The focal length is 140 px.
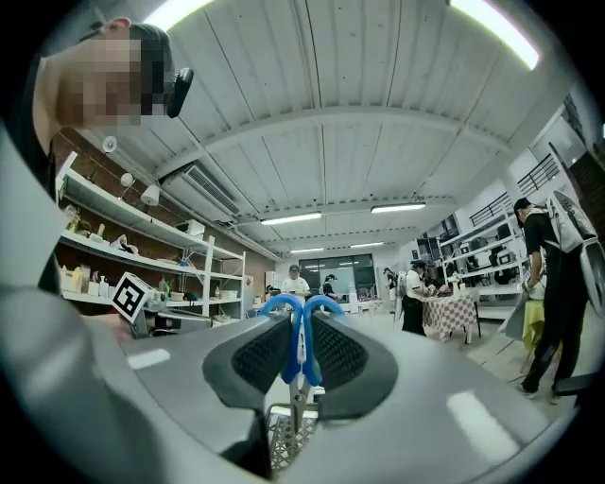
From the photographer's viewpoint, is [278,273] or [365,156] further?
[278,273]

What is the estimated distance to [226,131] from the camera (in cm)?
127.9

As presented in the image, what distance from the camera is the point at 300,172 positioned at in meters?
2.095

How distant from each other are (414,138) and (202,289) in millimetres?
4179

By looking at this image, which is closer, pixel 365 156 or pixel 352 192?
pixel 365 156

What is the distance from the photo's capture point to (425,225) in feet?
13.507

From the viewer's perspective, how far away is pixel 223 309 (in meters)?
2.595

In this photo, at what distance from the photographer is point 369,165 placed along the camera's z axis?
195.5 cm

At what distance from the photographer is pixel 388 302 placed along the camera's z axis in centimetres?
483.7

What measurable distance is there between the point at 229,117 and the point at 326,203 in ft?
7.497

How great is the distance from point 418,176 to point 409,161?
1.705 ft

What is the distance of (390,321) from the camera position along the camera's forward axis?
3.338 metres

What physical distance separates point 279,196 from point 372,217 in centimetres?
257.2

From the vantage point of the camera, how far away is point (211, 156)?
1.520 m

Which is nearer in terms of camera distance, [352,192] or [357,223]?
[352,192]

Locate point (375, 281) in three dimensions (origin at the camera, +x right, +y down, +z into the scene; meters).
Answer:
(2.840, 1.570, 5.154)

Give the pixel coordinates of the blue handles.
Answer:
(301, 333)

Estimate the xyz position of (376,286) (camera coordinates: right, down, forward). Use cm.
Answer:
(293.4, 182.9, 521.4)
